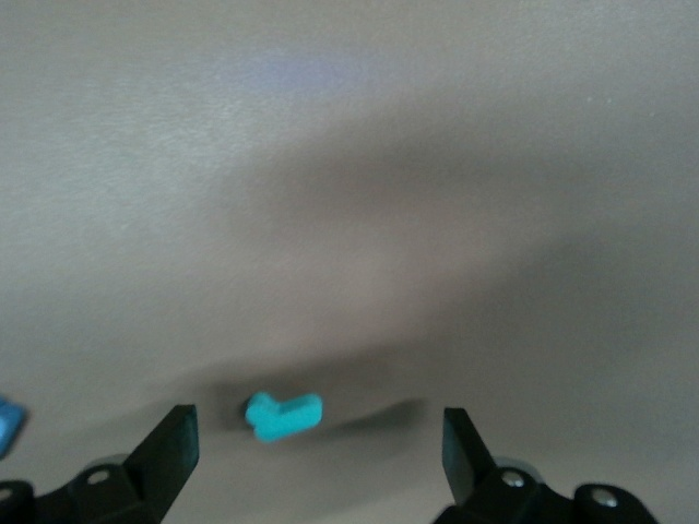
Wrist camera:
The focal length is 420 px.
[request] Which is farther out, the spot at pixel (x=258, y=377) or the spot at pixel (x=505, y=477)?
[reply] spot at pixel (x=258, y=377)
